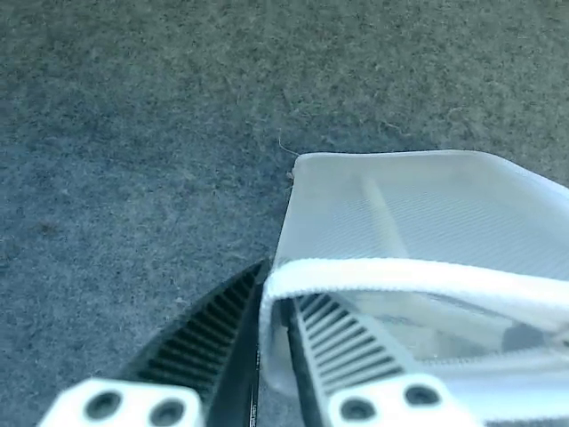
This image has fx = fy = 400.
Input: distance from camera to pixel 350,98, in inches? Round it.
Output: 11in
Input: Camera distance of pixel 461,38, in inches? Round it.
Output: 12in
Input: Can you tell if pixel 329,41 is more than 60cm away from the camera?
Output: No
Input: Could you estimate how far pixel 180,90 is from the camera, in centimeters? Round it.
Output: 28cm
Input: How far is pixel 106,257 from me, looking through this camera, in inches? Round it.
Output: 11in
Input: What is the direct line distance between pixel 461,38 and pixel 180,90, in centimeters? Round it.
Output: 21cm
